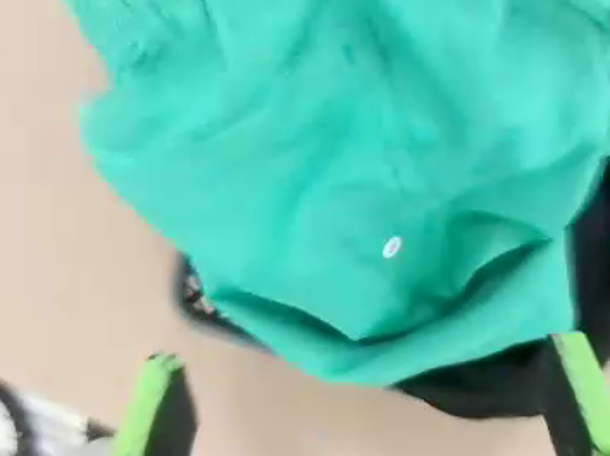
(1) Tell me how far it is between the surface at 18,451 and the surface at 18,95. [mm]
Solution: 481 millimetres.
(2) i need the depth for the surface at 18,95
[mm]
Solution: 480 millimetres.
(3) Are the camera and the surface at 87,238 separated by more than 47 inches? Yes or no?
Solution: No.
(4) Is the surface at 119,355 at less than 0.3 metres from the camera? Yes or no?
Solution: No.
